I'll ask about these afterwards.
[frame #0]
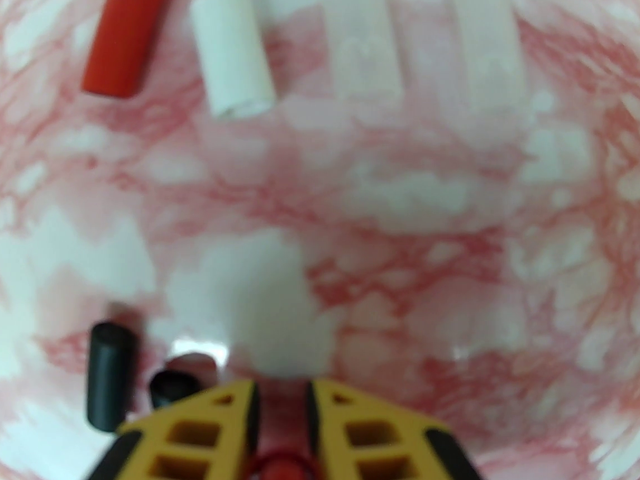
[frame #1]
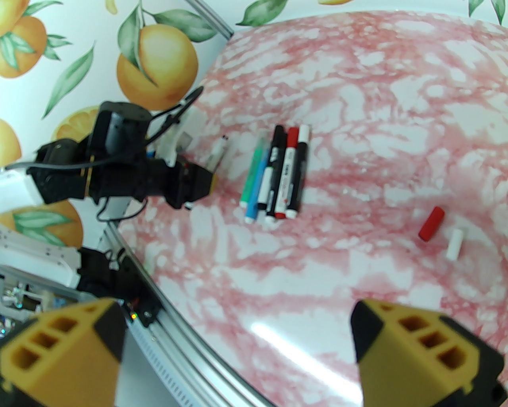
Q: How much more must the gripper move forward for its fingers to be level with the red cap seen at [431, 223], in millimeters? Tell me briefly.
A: 121 millimetres or so.
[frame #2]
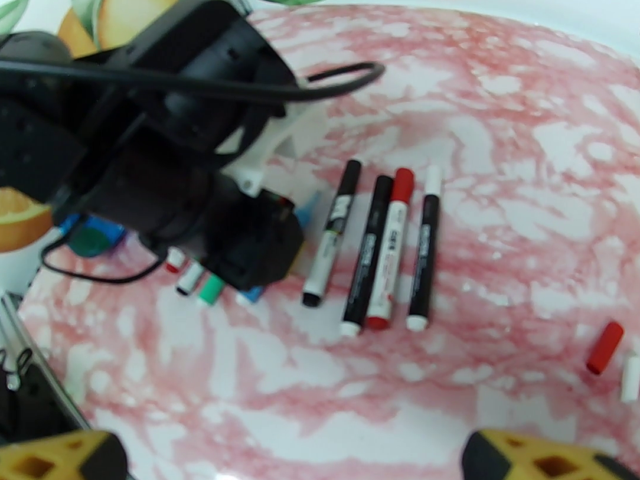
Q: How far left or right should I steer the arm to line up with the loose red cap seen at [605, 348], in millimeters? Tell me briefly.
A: About 213 millimetres to the right.
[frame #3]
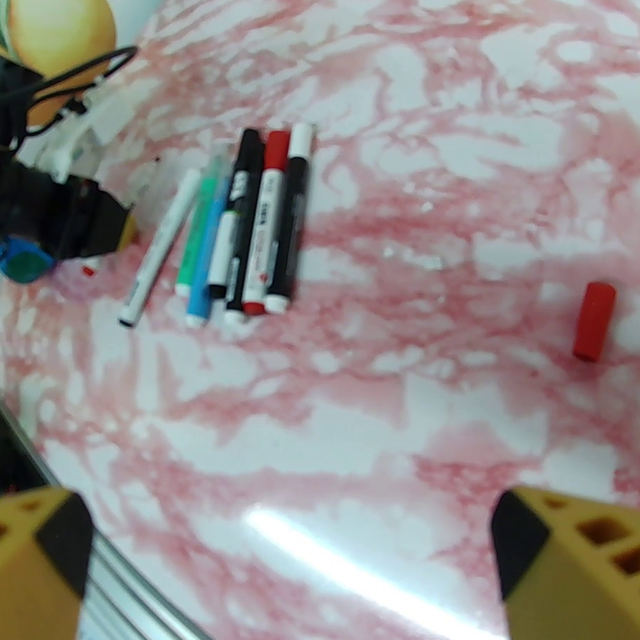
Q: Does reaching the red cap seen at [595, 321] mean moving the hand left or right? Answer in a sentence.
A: For the red cap seen at [595, 321], it's right.
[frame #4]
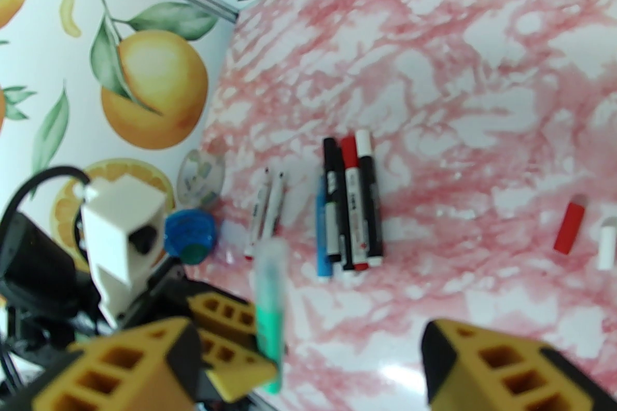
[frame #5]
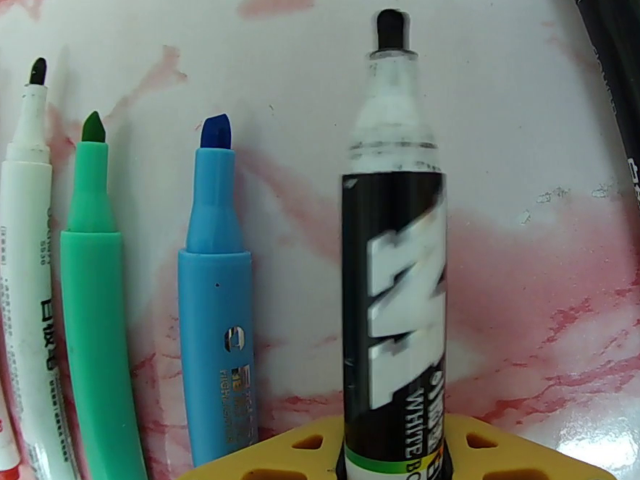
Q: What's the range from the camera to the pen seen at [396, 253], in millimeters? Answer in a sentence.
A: It's about 61 millimetres away.
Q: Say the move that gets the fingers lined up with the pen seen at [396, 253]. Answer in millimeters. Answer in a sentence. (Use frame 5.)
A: That's 5 millimetres to the right and 48 millimetres up.
